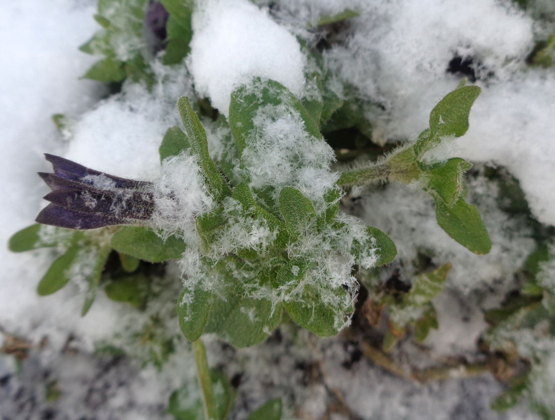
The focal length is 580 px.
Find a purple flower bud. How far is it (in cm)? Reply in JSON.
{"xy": [92, 197], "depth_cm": 15.2}
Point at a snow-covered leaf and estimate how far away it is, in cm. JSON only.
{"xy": [201, 148], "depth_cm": 15.2}
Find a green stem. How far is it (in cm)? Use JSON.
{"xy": [365, 175], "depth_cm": 18.2}
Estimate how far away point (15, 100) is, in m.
0.23
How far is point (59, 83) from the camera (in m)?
0.23
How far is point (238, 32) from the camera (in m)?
0.19
